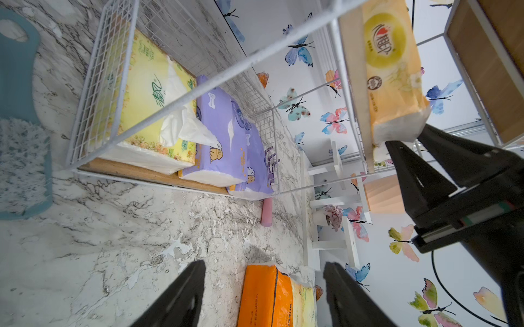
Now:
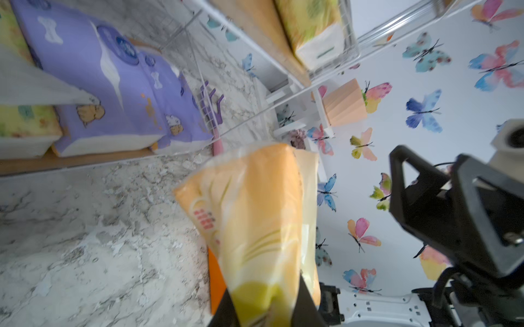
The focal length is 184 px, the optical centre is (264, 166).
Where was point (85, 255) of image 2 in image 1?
[163, 263]
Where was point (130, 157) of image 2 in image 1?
[212, 191]
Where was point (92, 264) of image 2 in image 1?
[164, 274]
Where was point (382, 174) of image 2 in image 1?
[426, 280]
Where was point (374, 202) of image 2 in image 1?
[415, 313]
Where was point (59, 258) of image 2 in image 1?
[148, 258]
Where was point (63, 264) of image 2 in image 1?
[149, 265]
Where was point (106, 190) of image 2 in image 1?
[190, 212]
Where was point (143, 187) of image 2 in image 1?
[212, 219]
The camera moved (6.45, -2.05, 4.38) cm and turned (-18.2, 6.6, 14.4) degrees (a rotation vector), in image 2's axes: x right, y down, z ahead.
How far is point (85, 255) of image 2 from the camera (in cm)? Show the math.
In image 1: (163, 263)
Lens distortion: small, but non-square pixels can throw off triangulation
Depth ≈ 20.0 cm
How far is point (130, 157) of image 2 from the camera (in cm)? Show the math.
In image 1: (212, 191)
Lens distortion: small
Without the rotation = (212, 191) rotated by (18.2, -6.6, -14.4) degrees = (189, 148)
Disparity in x = 189 − 130 = 59 px
Pixels from centre = 189 − 264 = -75 px
Depth = (focal length × move right − pixels from centre × move ahead) ÷ disparity = (184 × 6.45 − (-75) × 4.38) ÷ 59 = (1186.8 − (-328.5)) ÷ 59 = 1515.3 ÷ 59 = 25.7 cm
